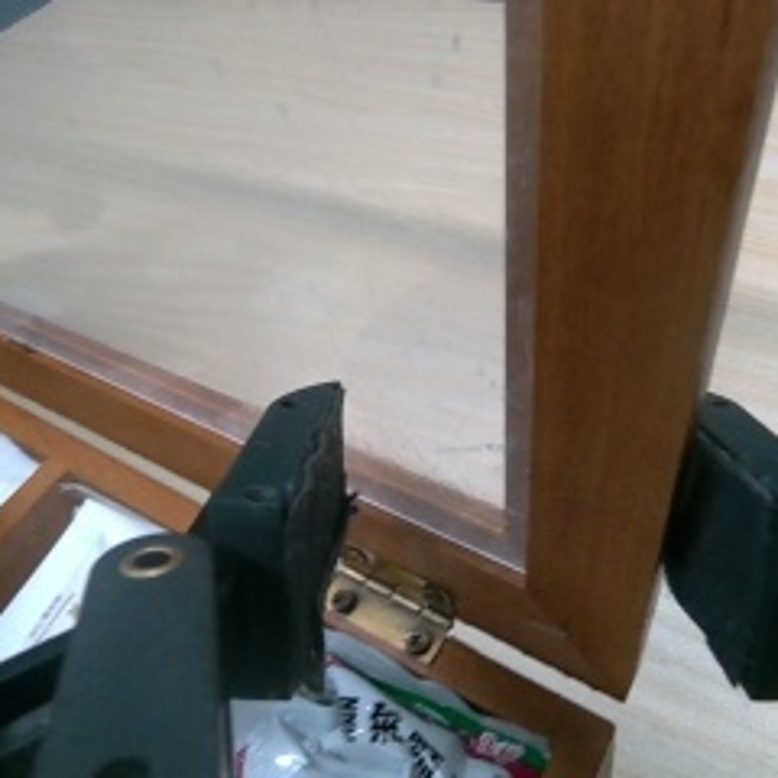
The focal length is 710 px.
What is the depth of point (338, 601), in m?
0.126
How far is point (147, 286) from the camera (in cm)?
11.3
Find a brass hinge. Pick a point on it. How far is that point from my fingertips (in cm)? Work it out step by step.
Where the fingertips would meet: at (488, 429), depth: about 11.2 cm
Brass hinge: at (384, 598), depth: about 12.4 cm
Ahead = object depth - fingertip depth = 12.4 - 11.2 = 1.2 cm
Right of the fingertips: about -1.7 cm
Down from the fingertips: about 3.1 cm
Total distance = sqrt(ahead^2 + right^2 + down^2) = sqrt(1.2^2 + (-1.7)^2 + 3.1^2) = 3.7 cm
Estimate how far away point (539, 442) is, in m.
0.077
